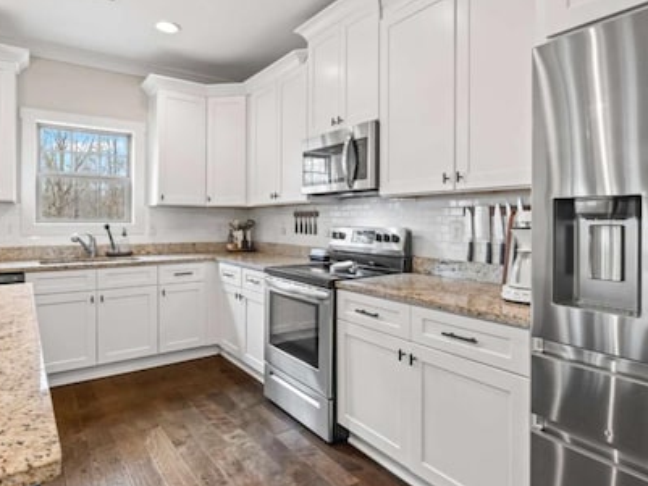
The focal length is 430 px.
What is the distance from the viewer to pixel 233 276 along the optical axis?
357 centimetres

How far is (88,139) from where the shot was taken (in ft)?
12.6

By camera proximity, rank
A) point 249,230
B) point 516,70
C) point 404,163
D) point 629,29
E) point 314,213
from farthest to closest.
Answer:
point 249,230
point 314,213
point 404,163
point 516,70
point 629,29

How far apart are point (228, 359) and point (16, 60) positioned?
291 cm

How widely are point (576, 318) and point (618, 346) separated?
123 millimetres

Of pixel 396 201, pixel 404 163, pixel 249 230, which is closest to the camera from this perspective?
pixel 404 163

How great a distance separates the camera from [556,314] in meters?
1.38

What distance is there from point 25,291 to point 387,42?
223cm

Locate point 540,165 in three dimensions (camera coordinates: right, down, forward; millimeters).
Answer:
(695, -253, 1407)

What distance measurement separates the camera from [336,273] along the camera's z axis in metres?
2.63

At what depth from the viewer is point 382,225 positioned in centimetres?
300

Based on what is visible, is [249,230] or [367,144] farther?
[249,230]

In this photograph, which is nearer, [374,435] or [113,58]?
[374,435]

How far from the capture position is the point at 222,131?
4043 mm

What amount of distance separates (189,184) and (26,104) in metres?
1.46

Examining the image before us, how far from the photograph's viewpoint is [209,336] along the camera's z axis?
3.84 meters

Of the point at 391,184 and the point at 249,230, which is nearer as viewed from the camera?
the point at 391,184

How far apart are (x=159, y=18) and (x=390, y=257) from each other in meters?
2.39

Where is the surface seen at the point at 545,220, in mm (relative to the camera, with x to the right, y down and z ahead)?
(702, -75, 1398)

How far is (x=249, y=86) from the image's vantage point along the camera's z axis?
12.9 ft

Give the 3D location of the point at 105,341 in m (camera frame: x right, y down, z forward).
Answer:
(-1.69, 0.76, 3.33)

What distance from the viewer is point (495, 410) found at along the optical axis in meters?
1.66

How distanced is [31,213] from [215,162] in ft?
5.26
